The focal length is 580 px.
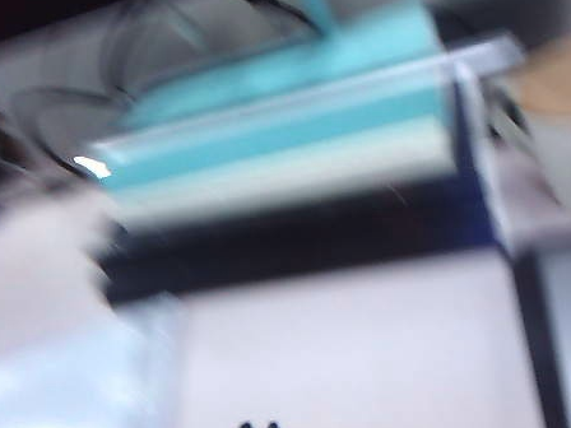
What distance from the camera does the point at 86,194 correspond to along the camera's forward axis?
66.1 cm

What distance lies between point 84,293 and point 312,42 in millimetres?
279

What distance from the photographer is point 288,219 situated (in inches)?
15.28

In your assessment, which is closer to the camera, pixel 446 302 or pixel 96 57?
pixel 446 302

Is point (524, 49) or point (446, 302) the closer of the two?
point (446, 302)

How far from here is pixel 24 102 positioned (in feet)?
2.236

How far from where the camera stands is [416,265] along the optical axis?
0.369 meters

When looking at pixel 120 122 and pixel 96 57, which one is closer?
pixel 120 122

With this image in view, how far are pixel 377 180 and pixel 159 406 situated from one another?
0.628 feet

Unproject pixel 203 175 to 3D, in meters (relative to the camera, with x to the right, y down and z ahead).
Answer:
(-0.058, -0.027, 0.412)

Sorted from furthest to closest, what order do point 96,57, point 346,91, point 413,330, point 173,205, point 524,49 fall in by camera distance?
point 96,57 → point 524,49 → point 173,205 → point 346,91 → point 413,330

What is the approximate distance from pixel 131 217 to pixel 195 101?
105 mm

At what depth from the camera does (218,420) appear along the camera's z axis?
1.047 ft

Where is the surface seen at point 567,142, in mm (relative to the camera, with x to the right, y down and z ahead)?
(157, -40, 315)

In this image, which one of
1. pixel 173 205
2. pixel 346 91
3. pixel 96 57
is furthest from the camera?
pixel 96 57

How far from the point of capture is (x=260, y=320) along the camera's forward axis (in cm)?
37.7

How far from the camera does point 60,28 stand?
0.430m

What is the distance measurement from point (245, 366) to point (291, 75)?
219 millimetres

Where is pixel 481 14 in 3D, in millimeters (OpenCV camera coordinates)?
(187, -190, 543)

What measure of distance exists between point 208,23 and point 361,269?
0.282 m

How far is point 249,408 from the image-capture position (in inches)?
12.57

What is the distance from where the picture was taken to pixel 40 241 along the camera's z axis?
59.4cm
